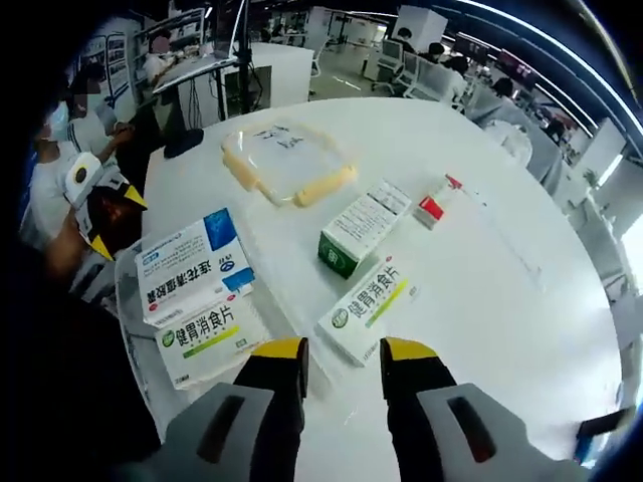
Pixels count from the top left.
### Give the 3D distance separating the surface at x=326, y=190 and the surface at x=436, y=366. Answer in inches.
10.8 in or so.

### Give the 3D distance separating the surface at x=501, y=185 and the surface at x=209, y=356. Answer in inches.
27.4 in or so.

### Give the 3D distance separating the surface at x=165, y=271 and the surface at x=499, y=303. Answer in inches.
17.1 in or so.

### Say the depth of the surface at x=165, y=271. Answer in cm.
I'd say 14.7 cm.

